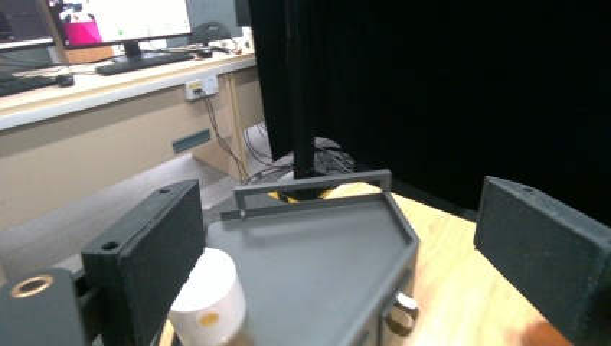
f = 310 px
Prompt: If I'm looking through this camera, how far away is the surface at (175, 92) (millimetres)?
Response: 1574mm

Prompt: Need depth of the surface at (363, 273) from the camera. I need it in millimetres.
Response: 397mm

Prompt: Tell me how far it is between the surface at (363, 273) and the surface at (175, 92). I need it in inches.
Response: 58.5in

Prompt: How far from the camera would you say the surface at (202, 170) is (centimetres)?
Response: 236.6cm

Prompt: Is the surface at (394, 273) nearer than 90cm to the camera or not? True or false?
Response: true

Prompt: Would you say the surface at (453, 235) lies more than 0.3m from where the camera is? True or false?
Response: true

